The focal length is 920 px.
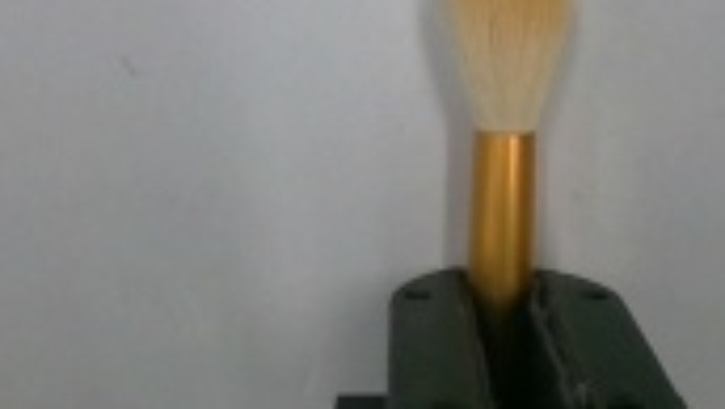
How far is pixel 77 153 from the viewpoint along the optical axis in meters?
0.10

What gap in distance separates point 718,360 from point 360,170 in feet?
0.16

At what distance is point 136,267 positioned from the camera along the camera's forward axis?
0.349ft

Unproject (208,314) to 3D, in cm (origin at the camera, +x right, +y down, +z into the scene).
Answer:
(-1.8, 1.3, 10.7)

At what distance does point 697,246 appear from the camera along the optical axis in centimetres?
10.4

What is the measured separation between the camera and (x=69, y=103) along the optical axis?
0.10 metres

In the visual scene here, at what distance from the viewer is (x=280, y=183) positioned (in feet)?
0.34

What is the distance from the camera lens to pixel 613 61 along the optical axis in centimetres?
10.0

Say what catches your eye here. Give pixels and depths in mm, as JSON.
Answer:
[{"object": "brush", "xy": [499, 103], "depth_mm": 95}]

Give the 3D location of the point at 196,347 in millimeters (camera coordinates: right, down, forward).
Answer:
(-20, 17, 108)

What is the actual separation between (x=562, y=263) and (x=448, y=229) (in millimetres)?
13

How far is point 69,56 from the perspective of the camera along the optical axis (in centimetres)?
10.1

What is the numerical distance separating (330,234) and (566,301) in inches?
1.22

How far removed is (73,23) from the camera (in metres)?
0.10
